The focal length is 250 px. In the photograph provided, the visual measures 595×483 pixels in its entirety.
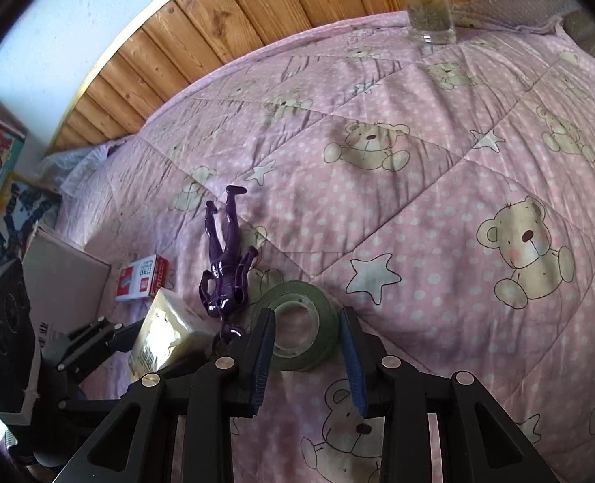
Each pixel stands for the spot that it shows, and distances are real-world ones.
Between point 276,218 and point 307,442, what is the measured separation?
0.136 meters

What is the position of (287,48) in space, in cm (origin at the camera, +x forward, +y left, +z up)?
(32.7, 1.9, 32.3)

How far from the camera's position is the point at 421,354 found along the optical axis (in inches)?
3.74

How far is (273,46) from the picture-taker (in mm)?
331

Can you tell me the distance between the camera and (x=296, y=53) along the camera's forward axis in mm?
308

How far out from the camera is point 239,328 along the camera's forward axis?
0.137 meters

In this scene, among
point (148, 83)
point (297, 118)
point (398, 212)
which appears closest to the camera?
point (398, 212)

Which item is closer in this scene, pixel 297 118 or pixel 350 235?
pixel 350 235

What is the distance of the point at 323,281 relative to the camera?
13.2 cm

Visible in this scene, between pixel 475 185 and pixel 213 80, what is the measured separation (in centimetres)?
47.7

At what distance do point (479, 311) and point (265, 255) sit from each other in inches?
4.93

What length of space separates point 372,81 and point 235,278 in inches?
8.48

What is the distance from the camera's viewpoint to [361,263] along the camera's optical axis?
0.419ft

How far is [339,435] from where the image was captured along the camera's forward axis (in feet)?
0.299

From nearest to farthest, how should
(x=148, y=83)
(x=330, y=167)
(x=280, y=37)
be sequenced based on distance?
(x=330, y=167) < (x=280, y=37) < (x=148, y=83)

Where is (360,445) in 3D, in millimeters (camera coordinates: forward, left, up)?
(85, -29, -95)

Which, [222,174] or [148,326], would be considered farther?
[222,174]

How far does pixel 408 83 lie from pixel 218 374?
0.825 feet

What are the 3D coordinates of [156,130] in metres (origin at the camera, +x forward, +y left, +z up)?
(0.416, 0.288, 0.229)

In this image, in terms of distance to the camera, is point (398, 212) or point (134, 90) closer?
point (398, 212)

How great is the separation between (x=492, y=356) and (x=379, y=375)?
63 mm

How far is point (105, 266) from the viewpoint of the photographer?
251 mm

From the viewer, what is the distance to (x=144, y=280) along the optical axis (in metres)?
0.183
